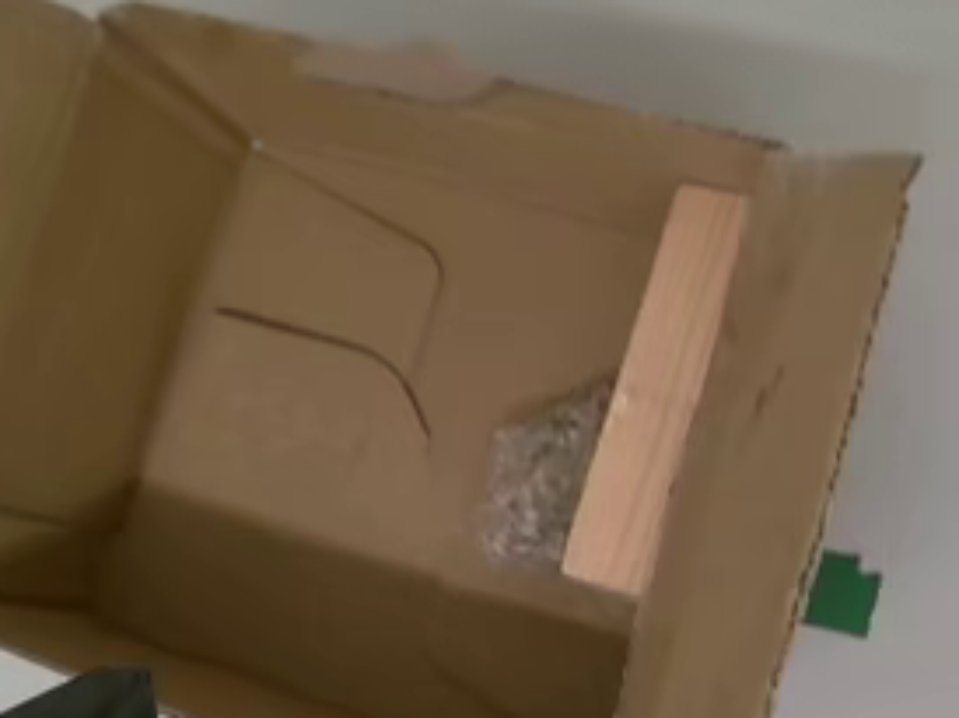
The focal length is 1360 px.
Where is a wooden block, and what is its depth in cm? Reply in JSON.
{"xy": [680, 309], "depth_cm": 41.1}
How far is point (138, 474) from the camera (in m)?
0.523
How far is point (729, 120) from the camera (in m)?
0.487
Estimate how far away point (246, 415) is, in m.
0.514
